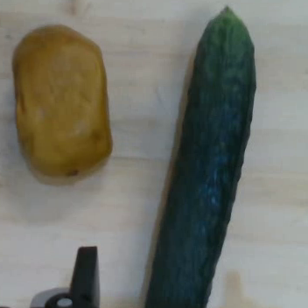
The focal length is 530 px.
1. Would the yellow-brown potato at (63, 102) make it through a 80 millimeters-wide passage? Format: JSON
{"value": true}
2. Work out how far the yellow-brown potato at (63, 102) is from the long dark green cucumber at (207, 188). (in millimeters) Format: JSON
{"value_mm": 94}
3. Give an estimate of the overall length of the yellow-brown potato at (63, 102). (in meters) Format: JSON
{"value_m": 0.089}
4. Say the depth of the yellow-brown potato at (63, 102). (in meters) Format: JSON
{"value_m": 0.297}
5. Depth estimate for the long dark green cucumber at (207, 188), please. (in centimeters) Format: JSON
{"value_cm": 29.8}
